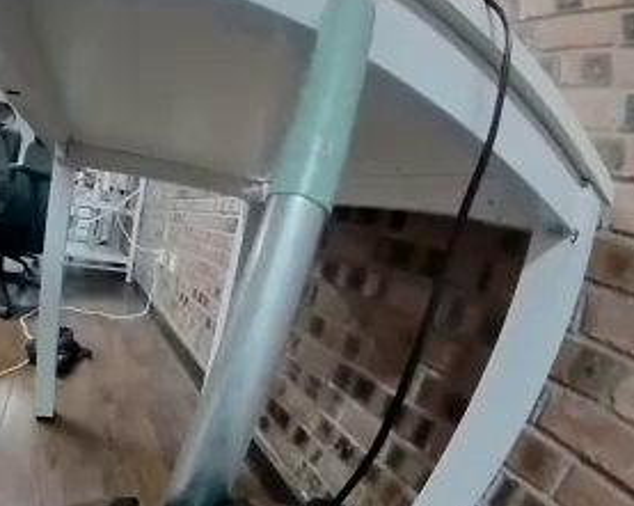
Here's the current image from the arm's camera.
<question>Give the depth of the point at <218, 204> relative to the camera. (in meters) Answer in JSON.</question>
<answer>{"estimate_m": 1.309}</answer>
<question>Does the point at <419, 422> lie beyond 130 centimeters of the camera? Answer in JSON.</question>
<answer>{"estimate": false}</answer>
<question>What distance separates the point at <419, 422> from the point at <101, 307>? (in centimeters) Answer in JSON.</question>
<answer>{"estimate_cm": 184.6}</answer>
